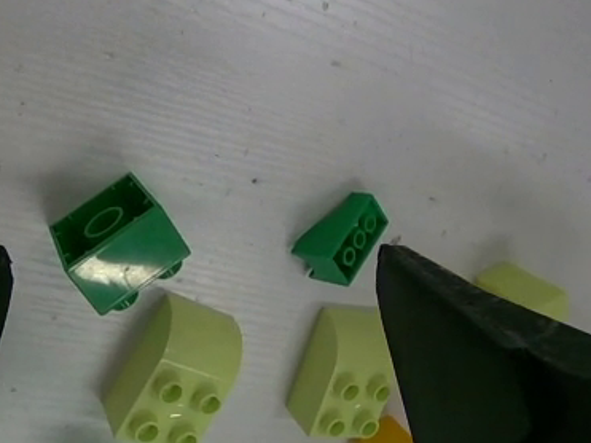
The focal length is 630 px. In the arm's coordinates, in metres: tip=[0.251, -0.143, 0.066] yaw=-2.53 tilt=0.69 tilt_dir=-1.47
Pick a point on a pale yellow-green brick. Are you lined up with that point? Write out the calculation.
Pale yellow-green brick: at (504, 281)
Spot straight below the gripper: (156, 223)
Offset right in the picture ≈ 0.159 m
Offset up in the picture ≈ -0.057 m
Picture right, in the arm's axes = (cos(yaw), sin(yaw)) = (cos(-2.53), sin(-2.53)) = (-0.819, -0.574)
Picture up, in the arm's axes = (-sin(yaw), cos(yaw)) = (0.574, -0.819)
Move = offset right * picture right + offset up * picture up = 0.159 * (-0.819, -0.574) + (-0.057) * (0.574, -0.819) = (-0.163, -0.045) m
Target = tip + move = (0.251, -0.143) + (-0.163, -0.045) = (0.088, -0.188) m
Length of the move = sqrt((-0.163)^2 + (-0.045)^2) = 0.169 m
Lined up (within 0.02 m)? 0.169 >= 0.02, so no
